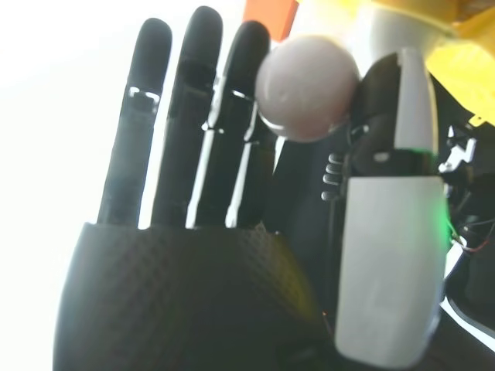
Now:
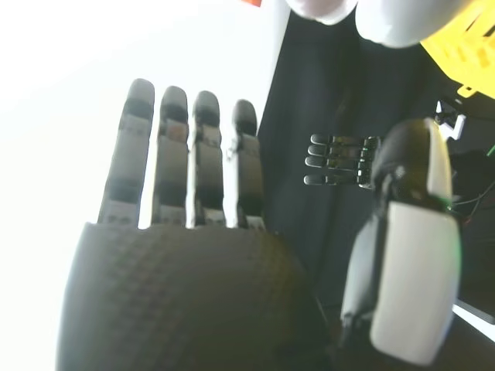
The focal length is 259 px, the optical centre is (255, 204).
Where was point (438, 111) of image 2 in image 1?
[450, 136]
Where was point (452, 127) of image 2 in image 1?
[464, 150]
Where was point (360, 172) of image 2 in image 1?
hidden
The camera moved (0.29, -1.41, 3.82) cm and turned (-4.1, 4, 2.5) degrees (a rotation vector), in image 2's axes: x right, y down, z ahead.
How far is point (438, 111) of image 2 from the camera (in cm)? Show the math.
Match in image 1: (450, 136)
Lens distortion: too large to triangulate
Depth ≈ 42.1 cm
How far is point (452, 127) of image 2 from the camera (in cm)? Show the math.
Match in image 1: (464, 150)
Lens distortion: too large to triangulate
Depth ≈ 40.7 cm
